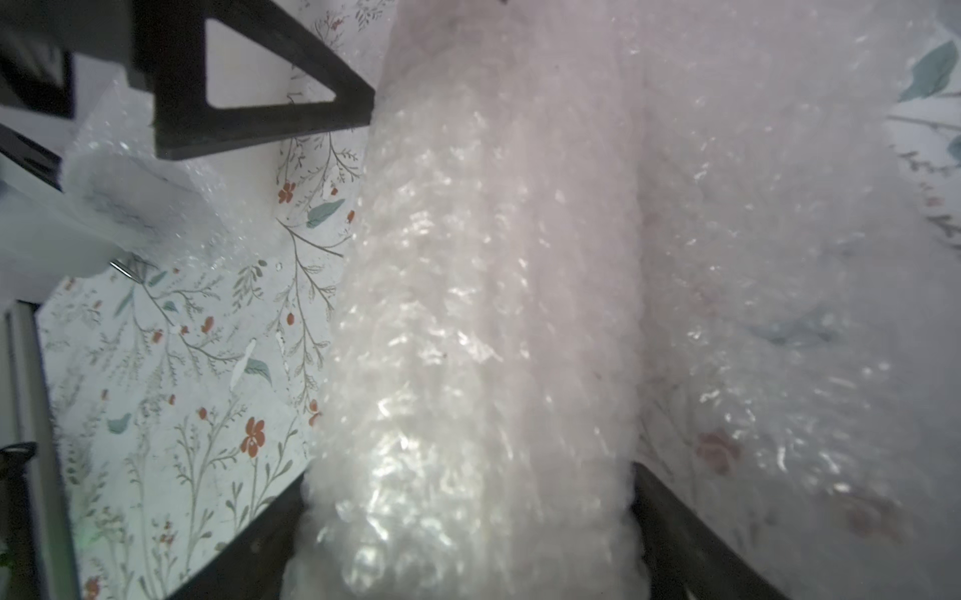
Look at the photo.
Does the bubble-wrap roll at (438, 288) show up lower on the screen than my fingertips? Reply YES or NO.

NO

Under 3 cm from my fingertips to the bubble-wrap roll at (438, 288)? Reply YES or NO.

NO

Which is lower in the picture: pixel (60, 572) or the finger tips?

pixel (60, 572)

